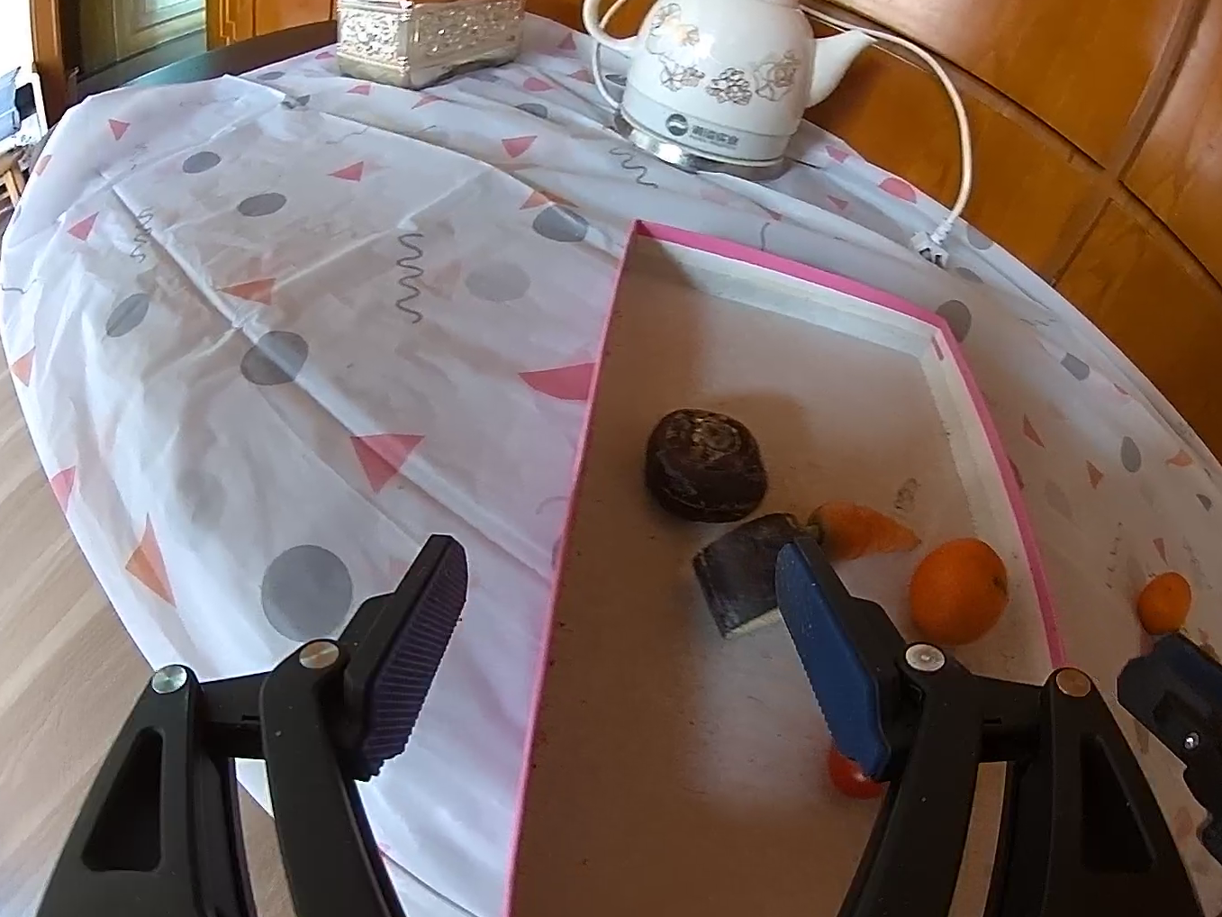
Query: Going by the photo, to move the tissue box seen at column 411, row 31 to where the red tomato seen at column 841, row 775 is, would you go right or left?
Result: Right
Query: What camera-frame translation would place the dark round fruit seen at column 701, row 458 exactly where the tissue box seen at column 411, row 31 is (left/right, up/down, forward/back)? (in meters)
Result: Left 0.21 m / up 0.33 m / forward 0.20 m
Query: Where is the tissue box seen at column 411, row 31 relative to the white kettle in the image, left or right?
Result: Left
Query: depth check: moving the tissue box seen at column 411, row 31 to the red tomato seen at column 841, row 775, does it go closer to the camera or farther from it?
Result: Closer
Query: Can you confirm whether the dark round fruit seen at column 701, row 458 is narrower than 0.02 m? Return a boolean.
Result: False
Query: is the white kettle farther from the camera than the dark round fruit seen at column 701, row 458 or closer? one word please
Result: Farther
